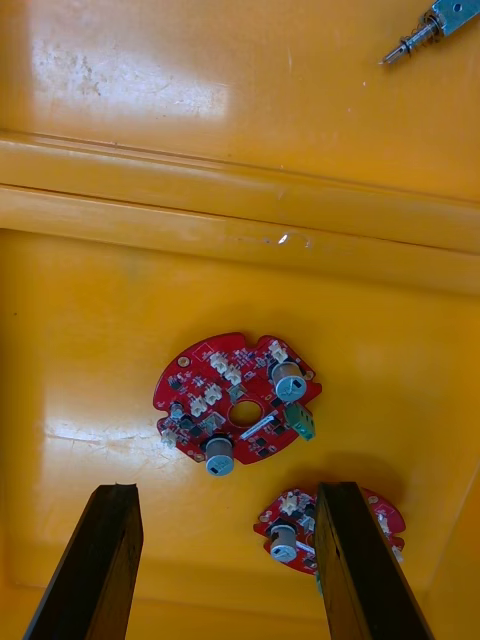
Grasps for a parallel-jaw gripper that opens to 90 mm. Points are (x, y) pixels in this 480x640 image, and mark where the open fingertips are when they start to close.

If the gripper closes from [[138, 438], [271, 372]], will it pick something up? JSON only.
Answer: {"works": false, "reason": "finger_hits_object"}

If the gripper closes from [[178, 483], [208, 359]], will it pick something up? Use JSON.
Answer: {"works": false, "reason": "finger_hits_object"}

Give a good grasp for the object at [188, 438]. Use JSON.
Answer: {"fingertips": [[157, 354], [254, 462]]}

